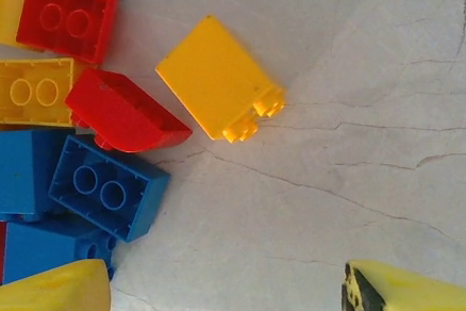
Operator: What lateral offset do the fingertips have to make up to be aligned with the blue brick @ 113,189 in millimeters? Roughly is fine.
Robot: 50 mm to the left
Operator: What is the depth gap between the gripper fingertips and the yellow brick @ 225,89, along the approach direction only in millimeters? Roughly is fine.
Robot: ~81 mm
Operator: by how far is the yellow brick @ 225,89 above or below the gripper axis in the wrist cam image
Give it in millimeters. Roughly is fine.
Robot: 14 mm up
Operator: How far forward must the end effector still travel before its fingertips draw even with the blue brick @ 113,189 in millimeters? Roughly is fine.
Robot: ~90 mm
